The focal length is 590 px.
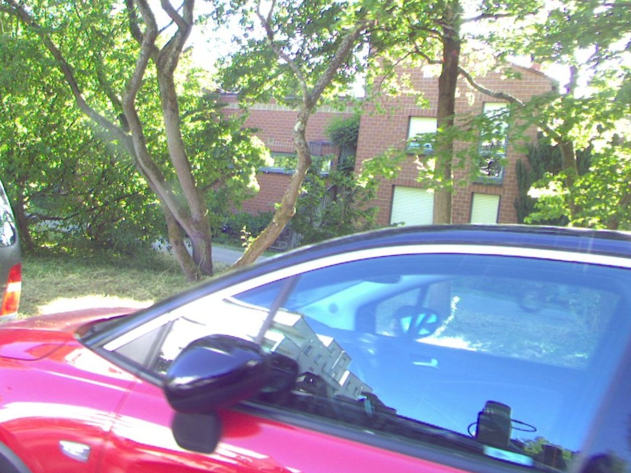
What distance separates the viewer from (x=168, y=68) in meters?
8.03

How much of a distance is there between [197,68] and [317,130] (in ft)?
31.9

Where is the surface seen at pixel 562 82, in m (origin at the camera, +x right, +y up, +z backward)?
(1.90, 1.16, -4.85)

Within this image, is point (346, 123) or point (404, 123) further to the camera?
point (346, 123)

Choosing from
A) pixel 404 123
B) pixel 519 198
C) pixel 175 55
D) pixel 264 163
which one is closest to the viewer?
pixel 175 55

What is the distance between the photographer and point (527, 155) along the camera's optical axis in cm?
463

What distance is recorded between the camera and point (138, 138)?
27.1 ft

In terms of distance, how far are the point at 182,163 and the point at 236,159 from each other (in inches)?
42.7

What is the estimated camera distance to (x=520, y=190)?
18.4 m

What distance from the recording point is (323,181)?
11150 mm

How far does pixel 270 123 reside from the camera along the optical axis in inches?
953

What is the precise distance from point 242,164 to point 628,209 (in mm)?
5973

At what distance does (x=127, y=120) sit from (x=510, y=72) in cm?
667

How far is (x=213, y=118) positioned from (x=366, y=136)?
38.3ft

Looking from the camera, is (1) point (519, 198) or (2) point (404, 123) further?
(2) point (404, 123)

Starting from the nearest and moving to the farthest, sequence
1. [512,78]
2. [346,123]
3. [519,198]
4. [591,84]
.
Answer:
[512,78], [591,84], [519,198], [346,123]

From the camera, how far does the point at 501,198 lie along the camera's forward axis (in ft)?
62.4

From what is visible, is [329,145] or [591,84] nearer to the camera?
[591,84]

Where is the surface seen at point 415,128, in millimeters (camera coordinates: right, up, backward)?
(3226, 3466, -20052)

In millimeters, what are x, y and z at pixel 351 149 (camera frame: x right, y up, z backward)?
(1243, 3039, -21625)

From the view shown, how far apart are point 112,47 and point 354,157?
1395 centimetres

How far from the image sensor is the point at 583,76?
4.92 m

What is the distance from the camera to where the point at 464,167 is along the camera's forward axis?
487cm
